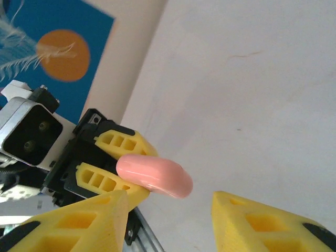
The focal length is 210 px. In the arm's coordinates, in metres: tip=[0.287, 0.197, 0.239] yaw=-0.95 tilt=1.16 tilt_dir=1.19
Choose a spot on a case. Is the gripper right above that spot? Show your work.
Case: at (155, 176)
Where the gripper would land: (332, 211)
Error right in the picture ~ -0.040 m
Error up in the picture ~ 0.019 m
Picture right, in the arm's axes = (cos(yaw), sin(yaw)) = (cos(-0.95), sin(-0.95)) = (0.582, -0.813)
Picture up, in the arm's axes = (-sin(yaw), cos(yaw)) = (0.813, 0.582)
Move = error right * picture right + error up * picture up = -0.040 * (0.582, -0.813) + 0.019 * (0.813, 0.582) = (-0.008, 0.044) m
Goal = tip + move = (0.287, 0.197) + (-0.008, 0.044) = (0.279, 0.241) m
Distance to move = sqrt((-0.008)**2 + 0.044**2) = 0.045 m
Lined up (within 0.02 m)? 0.045 >= 0.02, so no
